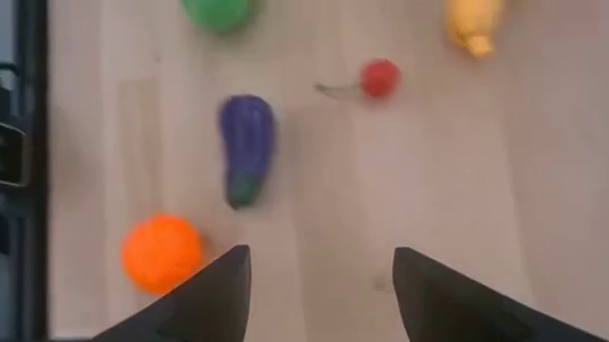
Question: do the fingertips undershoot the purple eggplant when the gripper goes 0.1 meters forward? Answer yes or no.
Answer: yes

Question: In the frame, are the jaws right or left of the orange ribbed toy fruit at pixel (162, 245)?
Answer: right

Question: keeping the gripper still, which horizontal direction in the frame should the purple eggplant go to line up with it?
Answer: right

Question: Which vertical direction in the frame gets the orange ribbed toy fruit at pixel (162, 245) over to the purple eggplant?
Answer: up

